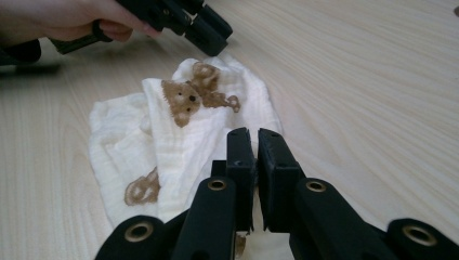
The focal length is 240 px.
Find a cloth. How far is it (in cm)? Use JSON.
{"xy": [161, 127], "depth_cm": 17.4}
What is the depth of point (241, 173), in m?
0.075
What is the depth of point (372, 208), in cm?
15.3
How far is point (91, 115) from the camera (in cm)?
23.5
